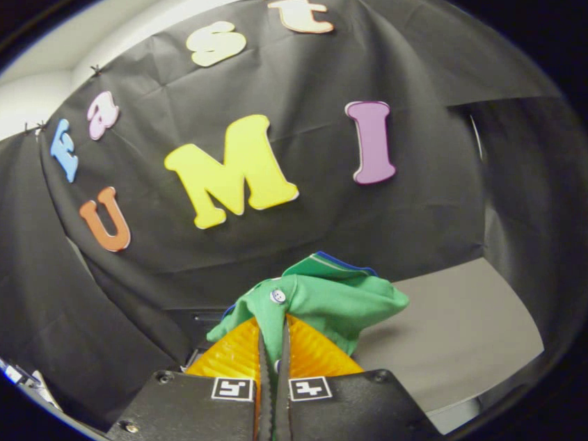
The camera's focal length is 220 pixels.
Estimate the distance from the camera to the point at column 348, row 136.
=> 0.598 m
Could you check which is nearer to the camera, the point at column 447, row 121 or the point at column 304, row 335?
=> the point at column 304, row 335
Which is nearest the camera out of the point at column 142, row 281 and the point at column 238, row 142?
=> the point at column 238, row 142
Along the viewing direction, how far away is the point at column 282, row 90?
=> 0.548 m
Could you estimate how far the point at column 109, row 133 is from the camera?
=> 0.577 m
